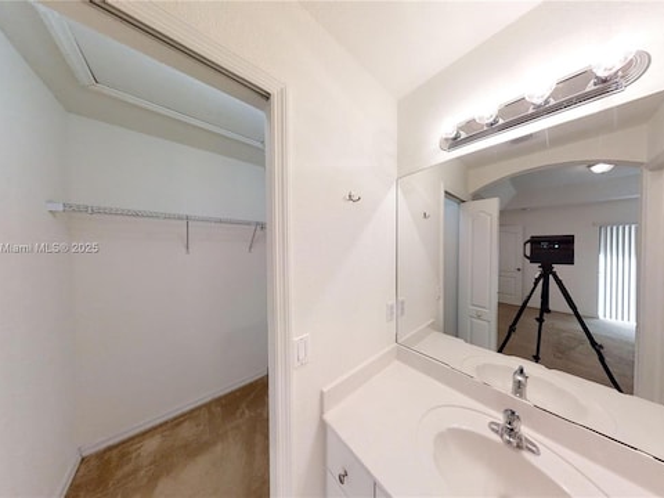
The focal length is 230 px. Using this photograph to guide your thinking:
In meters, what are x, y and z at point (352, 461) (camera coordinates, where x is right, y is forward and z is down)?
(0.09, 0.78, 0.71)

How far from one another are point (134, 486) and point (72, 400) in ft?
2.26

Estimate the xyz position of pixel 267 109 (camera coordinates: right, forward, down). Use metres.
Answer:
(-0.19, 0.84, -0.47)

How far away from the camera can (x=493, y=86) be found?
842mm

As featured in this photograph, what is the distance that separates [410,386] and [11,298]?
1.79 m

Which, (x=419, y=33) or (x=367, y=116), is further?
(x=367, y=116)

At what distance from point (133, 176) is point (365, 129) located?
1.80 metres

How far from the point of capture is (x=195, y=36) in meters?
0.67

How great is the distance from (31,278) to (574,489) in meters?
2.31

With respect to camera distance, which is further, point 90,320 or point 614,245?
point 90,320

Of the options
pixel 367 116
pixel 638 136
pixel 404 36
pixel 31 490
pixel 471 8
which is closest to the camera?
pixel 638 136

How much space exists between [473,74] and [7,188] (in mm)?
2055

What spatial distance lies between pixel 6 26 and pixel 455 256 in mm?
2164

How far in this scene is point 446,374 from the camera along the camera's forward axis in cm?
99

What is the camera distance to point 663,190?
1.75 feet

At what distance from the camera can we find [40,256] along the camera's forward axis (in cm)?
148

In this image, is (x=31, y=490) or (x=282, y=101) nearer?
(x=282, y=101)

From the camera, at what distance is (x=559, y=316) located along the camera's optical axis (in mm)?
764

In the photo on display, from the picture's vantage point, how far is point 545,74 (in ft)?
2.28

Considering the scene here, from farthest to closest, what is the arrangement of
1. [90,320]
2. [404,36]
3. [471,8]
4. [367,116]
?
[90,320], [367,116], [404,36], [471,8]

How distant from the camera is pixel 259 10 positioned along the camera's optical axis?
2.53 ft

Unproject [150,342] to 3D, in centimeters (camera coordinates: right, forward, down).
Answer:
(-133, 206, 72)

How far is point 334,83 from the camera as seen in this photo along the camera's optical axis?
0.96 metres
